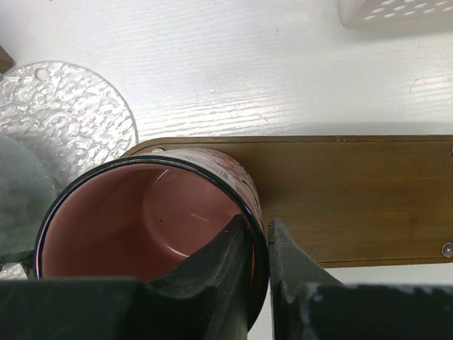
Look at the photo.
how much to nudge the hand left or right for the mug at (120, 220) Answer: Close to 7.6 cm to the left.
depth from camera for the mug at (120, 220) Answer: 17.5 cm, roughly.
